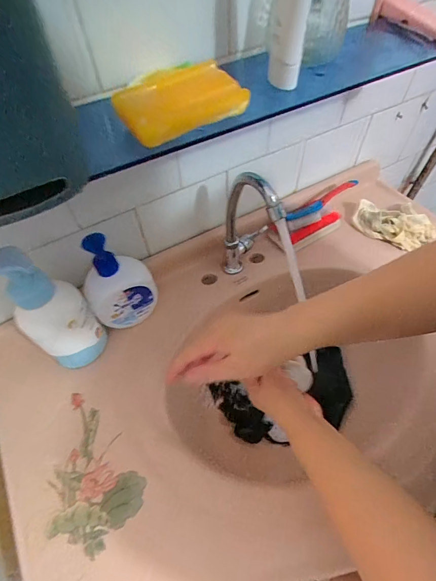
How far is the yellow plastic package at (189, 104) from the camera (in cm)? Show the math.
Edge pixels: (124, 124), (236, 80)
True size ≈ 10.7 cm
Apparent size = √((236 − 124)² + (124 − 80)²) = 120 px
Focal length ≈ 330 px
Depth = focal length × true size ÷ apparent size = 330 × 10.7 ÷ 120 = 29.4 cm
